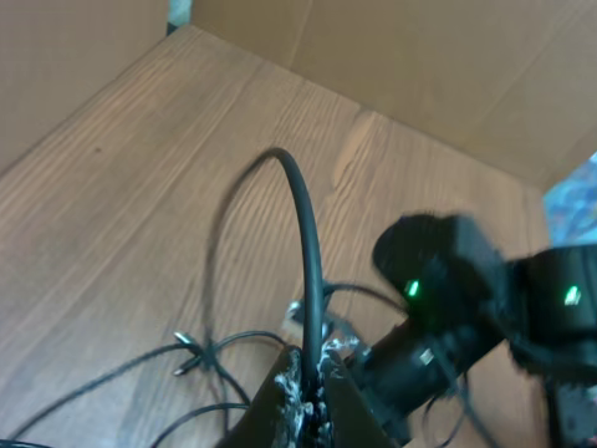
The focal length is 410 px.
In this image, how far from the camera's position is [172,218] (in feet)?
1.713

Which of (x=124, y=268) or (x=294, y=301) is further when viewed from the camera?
(x=294, y=301)

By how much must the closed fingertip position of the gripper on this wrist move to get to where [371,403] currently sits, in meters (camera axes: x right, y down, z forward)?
(0.047, 0.090, 0.181)

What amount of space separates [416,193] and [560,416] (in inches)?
15.04

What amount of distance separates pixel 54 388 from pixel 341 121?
0.595 meters

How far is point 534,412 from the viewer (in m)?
0.509

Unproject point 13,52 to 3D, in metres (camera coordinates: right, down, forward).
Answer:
(-0.292, -0.175, 0.424)

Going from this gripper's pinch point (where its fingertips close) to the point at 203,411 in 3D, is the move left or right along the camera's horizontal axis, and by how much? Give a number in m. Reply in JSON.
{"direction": "left", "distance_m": 0.096}

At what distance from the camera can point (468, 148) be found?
814mm

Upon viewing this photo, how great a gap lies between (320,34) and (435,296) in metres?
0.623

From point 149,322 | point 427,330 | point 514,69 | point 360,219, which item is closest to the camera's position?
point 427,330

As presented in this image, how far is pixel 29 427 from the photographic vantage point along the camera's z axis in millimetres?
355

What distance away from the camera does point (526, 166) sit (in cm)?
80.7

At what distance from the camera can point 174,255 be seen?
1.615 ft

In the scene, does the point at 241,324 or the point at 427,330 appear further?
the point at 241,324

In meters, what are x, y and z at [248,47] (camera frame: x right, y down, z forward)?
(-0.098, -0.346, 0.799)

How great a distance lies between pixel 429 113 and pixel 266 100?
0.320 m

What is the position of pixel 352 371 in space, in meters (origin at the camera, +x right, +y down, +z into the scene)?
(0.041, 0.110, 0.301)

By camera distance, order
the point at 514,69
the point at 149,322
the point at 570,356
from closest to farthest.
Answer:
1. the point at 570,356
2. the point at 149,322
3. the point at 514,69

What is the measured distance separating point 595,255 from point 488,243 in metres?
0.068

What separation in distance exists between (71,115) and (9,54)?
153 mm

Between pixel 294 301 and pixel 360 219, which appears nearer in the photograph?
pixel 294 301

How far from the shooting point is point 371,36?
0.716 m

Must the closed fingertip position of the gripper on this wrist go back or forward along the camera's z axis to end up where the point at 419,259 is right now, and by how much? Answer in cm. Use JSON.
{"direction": "forward", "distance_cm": 15.7}

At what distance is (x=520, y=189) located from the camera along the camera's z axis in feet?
2.646

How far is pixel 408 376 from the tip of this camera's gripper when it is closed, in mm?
216

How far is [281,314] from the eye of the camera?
0.487 metres
